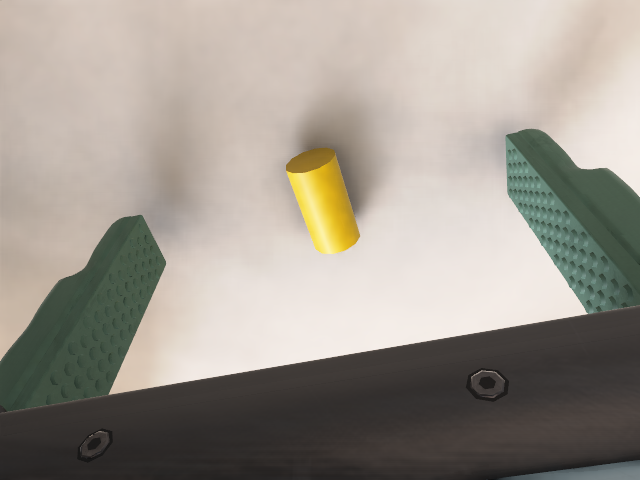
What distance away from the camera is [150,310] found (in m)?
0.193

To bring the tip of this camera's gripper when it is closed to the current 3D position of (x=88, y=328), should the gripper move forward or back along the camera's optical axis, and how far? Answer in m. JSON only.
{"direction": "back", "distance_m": 0.036}

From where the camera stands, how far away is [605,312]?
0.205 feet

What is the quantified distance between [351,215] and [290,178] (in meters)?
0.023

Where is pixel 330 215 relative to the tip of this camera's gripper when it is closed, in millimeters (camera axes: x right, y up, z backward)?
(3, -4, 1)

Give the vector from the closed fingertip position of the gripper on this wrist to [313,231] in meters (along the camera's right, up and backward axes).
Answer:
(-0.003, -0.009, -0.004)

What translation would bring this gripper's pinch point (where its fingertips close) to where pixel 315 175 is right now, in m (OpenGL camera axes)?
(-0.002, 0.008, 0.009)

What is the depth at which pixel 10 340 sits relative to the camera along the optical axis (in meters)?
0.203

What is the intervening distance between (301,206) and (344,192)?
0.014m

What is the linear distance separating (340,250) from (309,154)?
0.032 metres

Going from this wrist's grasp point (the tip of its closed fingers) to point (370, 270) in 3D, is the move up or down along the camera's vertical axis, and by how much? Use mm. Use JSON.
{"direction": "down", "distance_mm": 23}

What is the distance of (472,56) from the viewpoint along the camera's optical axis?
140 millimetres

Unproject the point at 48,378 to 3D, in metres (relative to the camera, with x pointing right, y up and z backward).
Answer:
(-0.056, -0.028, -0.101)

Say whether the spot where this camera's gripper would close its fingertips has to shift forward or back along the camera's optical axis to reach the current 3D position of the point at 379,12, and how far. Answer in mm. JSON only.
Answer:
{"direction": "back", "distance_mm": 18}

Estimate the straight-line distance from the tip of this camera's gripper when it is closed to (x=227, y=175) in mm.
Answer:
34

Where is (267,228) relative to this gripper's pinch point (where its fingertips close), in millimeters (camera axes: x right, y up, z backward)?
(-19, -7, -20)

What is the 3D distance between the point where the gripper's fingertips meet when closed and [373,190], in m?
0.021

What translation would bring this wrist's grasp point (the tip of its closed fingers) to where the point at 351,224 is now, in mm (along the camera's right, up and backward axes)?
(9, -6, -4)

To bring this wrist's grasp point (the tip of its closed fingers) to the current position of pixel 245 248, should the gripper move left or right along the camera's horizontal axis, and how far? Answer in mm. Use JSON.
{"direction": "left", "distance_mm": 27}

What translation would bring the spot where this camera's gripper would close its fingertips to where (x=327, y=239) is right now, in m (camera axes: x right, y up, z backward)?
(0.002, -0.011, -0.003)
